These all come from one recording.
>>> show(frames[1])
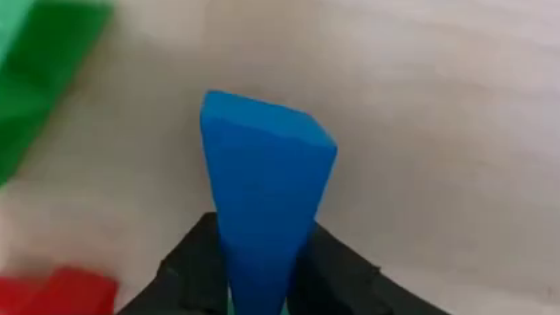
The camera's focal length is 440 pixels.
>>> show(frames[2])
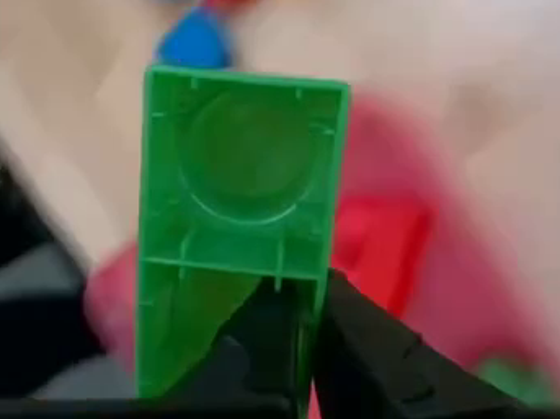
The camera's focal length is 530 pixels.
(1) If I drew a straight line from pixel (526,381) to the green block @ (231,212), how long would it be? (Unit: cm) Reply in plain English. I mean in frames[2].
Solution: Roughly 20.0 cm in a straight line.
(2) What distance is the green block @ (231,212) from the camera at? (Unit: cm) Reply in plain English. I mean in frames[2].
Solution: It's 9.5 cm away.
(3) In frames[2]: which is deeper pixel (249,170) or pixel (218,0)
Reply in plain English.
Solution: Pixel (218,0) is farther.
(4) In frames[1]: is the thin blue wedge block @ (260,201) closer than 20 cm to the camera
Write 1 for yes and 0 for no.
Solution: 1
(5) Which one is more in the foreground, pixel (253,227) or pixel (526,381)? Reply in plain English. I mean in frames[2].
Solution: Pixel (253,227) is closest.
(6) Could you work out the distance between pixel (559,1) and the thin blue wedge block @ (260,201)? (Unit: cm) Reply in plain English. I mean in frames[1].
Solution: The distance is about 8.3 cm.
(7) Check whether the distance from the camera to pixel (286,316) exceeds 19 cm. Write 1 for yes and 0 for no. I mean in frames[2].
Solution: 0
